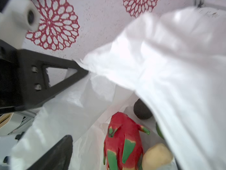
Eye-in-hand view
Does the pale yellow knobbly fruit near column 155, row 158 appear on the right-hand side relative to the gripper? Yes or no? yes
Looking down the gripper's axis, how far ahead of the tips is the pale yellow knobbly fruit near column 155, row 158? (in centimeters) 6.2 centimeters
